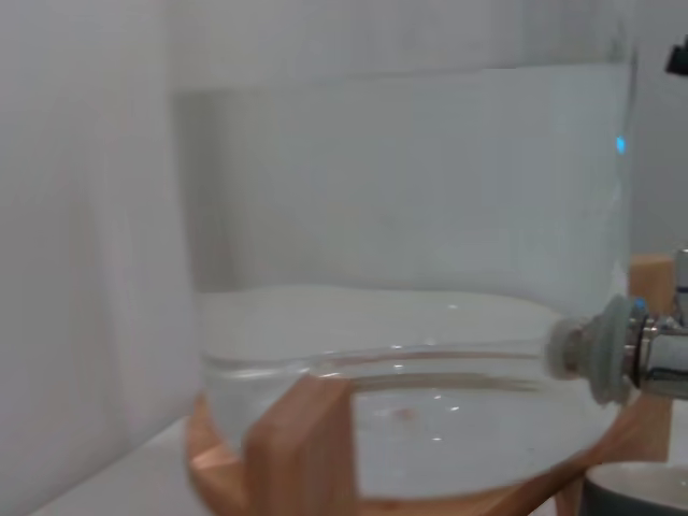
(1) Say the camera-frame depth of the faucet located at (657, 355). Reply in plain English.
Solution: The camera sees the faucet located at (657, 355) at a depth of 18.4 cm.
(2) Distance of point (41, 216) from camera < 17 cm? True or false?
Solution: false
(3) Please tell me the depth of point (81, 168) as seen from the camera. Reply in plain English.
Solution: Point (81, 168) is at a depth of 37.7 cm.
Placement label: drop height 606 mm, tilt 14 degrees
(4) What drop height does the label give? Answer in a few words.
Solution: 606 mm
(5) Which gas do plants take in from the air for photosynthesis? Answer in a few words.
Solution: Carbon dioxide
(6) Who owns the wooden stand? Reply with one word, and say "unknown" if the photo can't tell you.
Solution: Unknown
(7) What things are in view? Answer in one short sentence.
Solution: There is a clear container with a metal tap, a wooden stand under it, and part of a dark cup or bowl with a pale inside.
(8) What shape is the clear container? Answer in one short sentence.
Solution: It looks like a cylinder with a rounded bottom edge.
